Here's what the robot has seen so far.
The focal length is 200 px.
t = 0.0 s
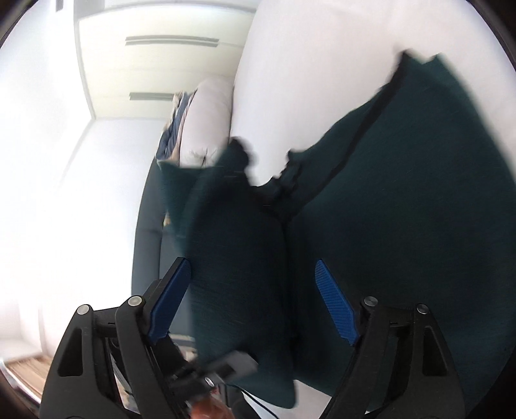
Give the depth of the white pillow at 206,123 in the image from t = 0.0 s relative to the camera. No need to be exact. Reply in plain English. About 92 centimetres.
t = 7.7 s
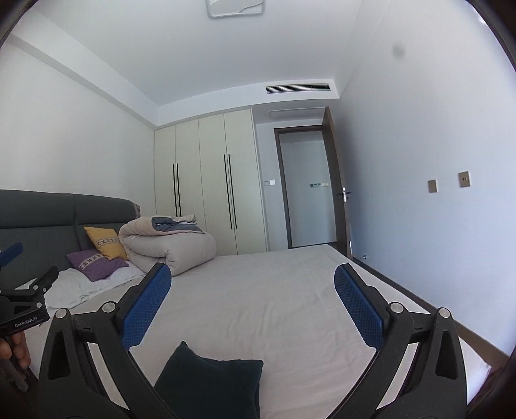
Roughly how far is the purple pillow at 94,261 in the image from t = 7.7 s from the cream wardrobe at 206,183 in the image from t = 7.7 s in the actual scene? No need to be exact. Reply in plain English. Approximately 183 centimetres.
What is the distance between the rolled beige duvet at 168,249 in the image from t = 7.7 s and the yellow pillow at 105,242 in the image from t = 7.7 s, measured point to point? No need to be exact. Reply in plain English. Close to 60 centimetres.
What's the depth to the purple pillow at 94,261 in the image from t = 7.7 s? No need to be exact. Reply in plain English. The depth is 104 centimetres.
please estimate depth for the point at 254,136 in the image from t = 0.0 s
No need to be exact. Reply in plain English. 52 centimetres, roughly.
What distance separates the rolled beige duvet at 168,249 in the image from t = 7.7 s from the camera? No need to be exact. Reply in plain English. I'd estimate 128 centimetres.
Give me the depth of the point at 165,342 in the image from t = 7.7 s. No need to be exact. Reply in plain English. About 54 centimetres from the camera.
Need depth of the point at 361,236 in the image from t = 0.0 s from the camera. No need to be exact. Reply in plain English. Close to 15 centimetres.
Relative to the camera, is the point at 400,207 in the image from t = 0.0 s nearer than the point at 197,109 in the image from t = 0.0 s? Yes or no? yes
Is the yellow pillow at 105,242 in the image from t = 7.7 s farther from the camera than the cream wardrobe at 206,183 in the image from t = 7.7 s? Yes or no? no
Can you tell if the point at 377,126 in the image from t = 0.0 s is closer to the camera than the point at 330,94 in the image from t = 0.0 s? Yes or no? yes
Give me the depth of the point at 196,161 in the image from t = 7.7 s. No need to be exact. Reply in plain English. The camera is 266 centimetres from the point at 196,161 in the image from t = 7.7 s.
